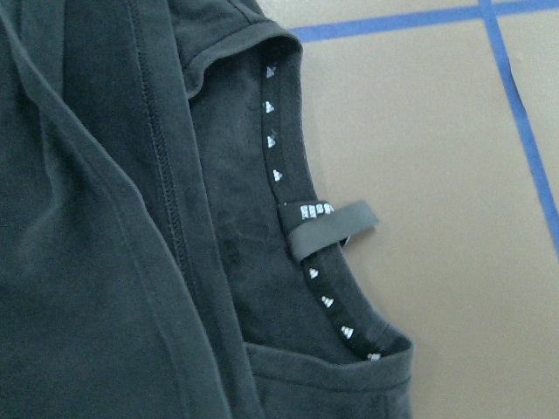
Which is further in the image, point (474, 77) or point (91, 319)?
point (474, 77)

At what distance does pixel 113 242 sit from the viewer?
0.671ft

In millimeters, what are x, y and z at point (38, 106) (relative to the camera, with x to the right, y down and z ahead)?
(-124, -52, 207)

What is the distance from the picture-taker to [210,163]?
217mm

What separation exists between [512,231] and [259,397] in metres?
0.176

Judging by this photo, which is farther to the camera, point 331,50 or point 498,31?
point 498,31

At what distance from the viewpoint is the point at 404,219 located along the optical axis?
235 millimetres

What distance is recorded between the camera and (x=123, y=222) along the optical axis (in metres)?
0.206

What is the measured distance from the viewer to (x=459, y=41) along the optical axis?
25.9 centimetres

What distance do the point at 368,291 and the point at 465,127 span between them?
0.120 m

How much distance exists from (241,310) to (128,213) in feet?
0.251

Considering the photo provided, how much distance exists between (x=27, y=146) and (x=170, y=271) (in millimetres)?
96

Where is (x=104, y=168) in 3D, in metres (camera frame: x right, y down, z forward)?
(-0.091, -0.020, 0.208)

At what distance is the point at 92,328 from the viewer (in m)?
0.197

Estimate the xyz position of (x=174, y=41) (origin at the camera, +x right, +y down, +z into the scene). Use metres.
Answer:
(-0.058, -0.091, 0.221)

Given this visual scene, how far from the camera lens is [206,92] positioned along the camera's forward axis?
0.221 meters

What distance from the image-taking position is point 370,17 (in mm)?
251

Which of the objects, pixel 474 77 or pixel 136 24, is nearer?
pixel 136 24

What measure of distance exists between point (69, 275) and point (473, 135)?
0.243 m

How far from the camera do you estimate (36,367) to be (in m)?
0.191

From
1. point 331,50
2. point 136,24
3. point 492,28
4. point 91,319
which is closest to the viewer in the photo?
point 91,319

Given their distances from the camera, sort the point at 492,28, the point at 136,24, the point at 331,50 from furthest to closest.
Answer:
the point at 492,28
the point at 331,50
the point at 136,24

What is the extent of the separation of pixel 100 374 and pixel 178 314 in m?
0.045
